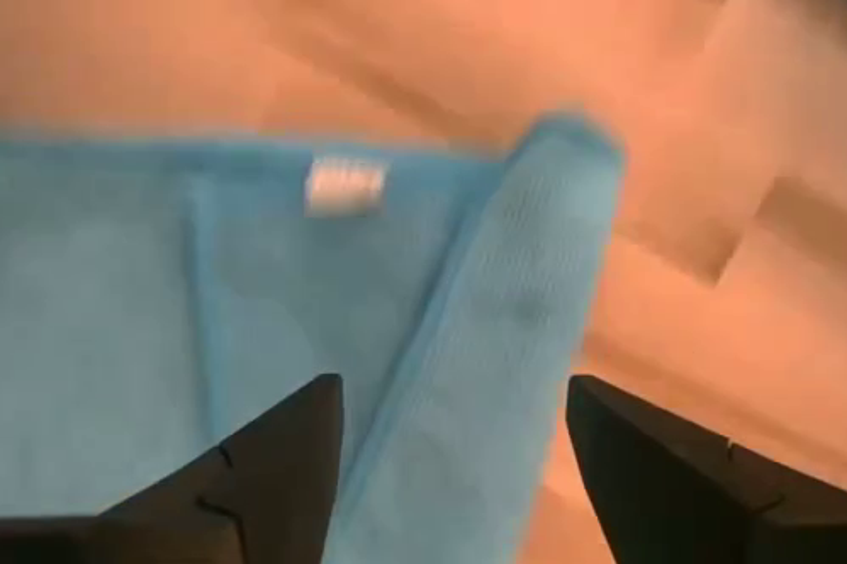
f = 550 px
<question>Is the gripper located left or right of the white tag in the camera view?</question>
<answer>right</answer>
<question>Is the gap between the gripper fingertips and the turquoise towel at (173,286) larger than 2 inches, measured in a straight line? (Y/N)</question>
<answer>Y</answer>
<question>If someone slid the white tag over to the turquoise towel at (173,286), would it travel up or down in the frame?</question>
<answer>down</answer>
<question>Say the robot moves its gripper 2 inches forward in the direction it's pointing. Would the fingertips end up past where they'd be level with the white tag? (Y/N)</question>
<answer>N</answer>
